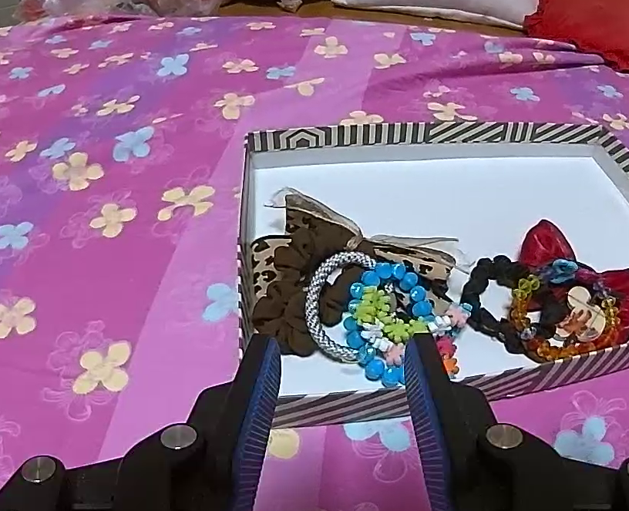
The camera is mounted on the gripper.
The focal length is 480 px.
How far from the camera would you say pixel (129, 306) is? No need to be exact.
approximately 28 centimetres

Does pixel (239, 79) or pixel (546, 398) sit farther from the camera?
pixel (239, 79)

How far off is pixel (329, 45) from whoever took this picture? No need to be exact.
approximately 56 centimetres

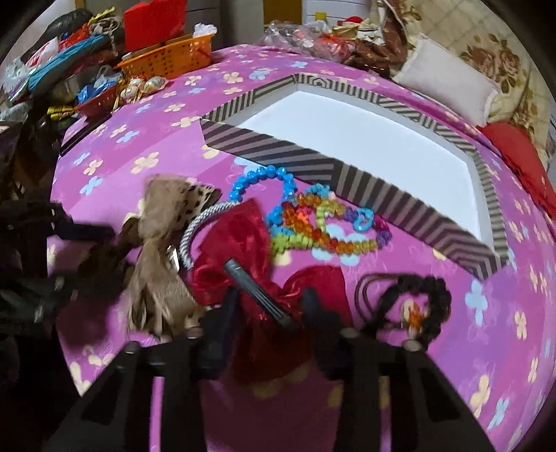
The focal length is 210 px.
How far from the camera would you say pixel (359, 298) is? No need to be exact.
approximately 12 centimetres

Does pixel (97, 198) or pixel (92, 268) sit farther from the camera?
pixel (97, 198)

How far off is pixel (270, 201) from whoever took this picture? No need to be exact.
approximately 17 centimetres

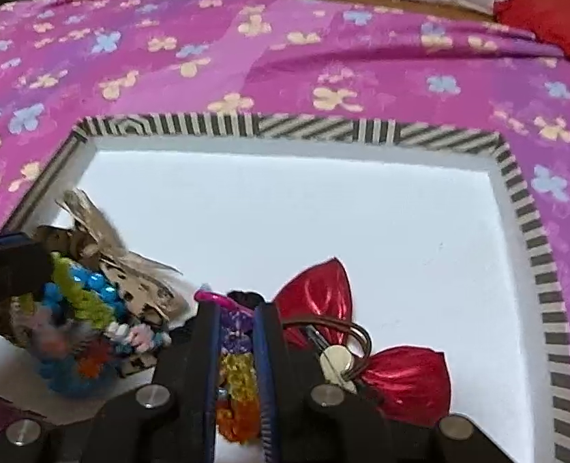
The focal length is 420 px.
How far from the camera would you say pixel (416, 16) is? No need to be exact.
approximately 49 centimetres

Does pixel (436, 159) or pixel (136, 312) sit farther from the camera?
pixel (436, 159)

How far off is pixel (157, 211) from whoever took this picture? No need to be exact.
approximately 28 centimetres

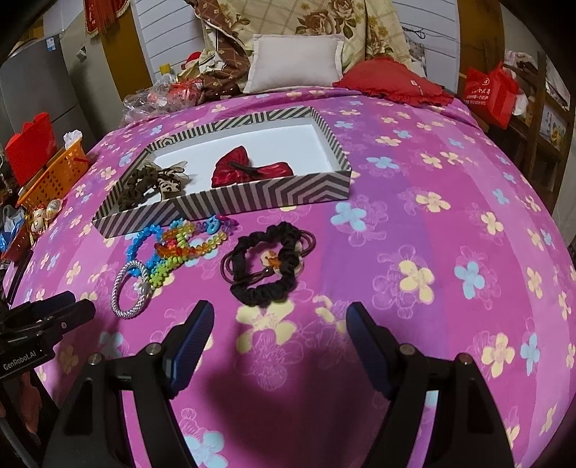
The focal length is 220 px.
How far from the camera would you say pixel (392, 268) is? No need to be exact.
approximately 16 centimetres

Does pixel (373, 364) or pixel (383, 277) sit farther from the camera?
pixel (383, 277)

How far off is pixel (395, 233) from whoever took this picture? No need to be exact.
approximately 18 centimetres

